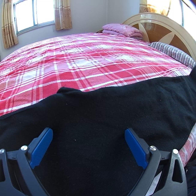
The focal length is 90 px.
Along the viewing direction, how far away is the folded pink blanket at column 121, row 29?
It's roughly 97.4 cm from the lens.

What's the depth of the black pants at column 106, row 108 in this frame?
12.0 cm, roughly.

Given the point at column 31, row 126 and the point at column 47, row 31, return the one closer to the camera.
The point at column 31, row 126 is closer.

